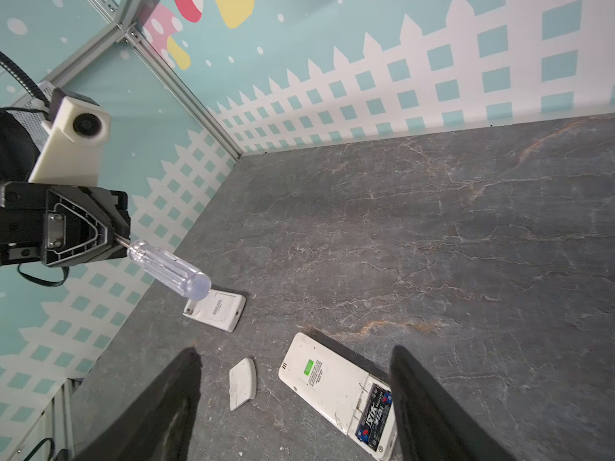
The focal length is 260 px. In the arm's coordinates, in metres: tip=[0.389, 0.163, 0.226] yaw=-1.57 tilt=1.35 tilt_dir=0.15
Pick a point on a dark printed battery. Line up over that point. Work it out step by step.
Dark printed battery: at (370, 429)
Spot straight below the gripper: (433, 454)
Error right in the image: about -0.047 m
Error up in the image: about 0.019 m
Image right, in the arm's axes = (cos(yaw), sin(yaw)) = (cos(-1.57), sin(-1.57)) = (0.001, -1.000)
Image up, in the arm's axes = (-sin(yaw), cos(yaw)) = (1.000, 0.001)
Move = error right * image right + error up * image up = -0.047 * (0.001, -1.000) + 0.019 * (1.000, 0.001) = (0.019, 0.047) m
Goal = tip + move = (0.389, 0.163) + (0.019, 0.047) = (0.408, 0.210) m
Length of the move = sqrt(0.019^2 + 0.047^2) = 0.051 m
Lined up already (within 0.02 m)? 0.051 >= 0.02, so no
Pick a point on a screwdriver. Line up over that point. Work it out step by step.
Screwdriver: at (174, 272)
Spot straight below the gripper: (433, 454)
Error right in the image: about -0.077 m
Error up in the image: about 0.061 m
Image right, in the arm's axes = (cos(yaw), sin(yaw)) = (cos(-1.57), sin(-1.57)) = (0.001, -1.000)
Image up, in the arm's axes = (-sin(yaw), cos(yaw)) = (1.000, 0.001)
Move = error right * image right + error up * image up = -0.077 * (0.001, -1.000) + 0.061 * (1.000, 0.001) = (0.061, 0.077) m
Goal = tip + move = (0.389, 0.163) + (0.061, 0.077) = (0.450, 0.240) m
Length of the move = sqrt(0.061^2 + 0.077^2) = 0.098 m
Lined up already (within 0.02 m)? 0.098 >= 0.02, so no
